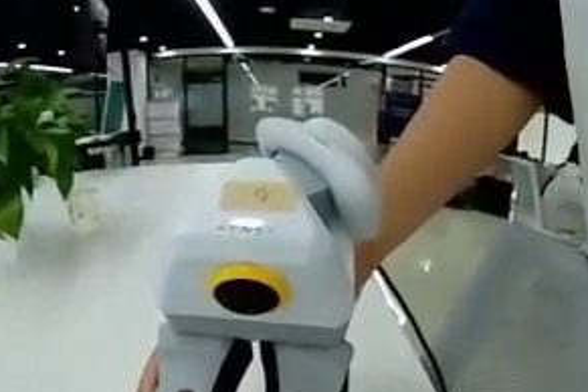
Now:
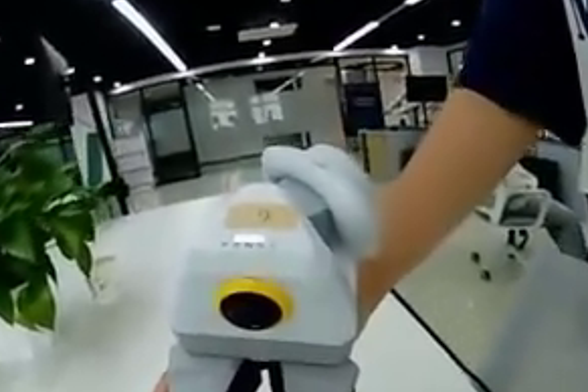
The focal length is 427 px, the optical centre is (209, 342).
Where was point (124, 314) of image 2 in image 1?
[98, 241]
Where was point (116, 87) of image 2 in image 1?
[160, 51]
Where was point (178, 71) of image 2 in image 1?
[225, 47]
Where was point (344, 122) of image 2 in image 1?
[379, 128]
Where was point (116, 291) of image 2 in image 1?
[94, 223]
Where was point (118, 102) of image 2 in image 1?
[160, 66]
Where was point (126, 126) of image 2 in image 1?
[164, 91]
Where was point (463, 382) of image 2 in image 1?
[415, 354]
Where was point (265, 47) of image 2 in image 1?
[316, 39]
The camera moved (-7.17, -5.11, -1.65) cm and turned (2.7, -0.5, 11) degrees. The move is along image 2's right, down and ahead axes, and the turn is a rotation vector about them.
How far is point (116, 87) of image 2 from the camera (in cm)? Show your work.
In image 1: (160, 51)
Lens distortion: too large to triangulate
Estimated depth ≈ 498.5 cm
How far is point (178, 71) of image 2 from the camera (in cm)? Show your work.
In image 1: (225, 47)
Lens distortion: too large to triangulate
Estimated depth ≈ 490.9 cm
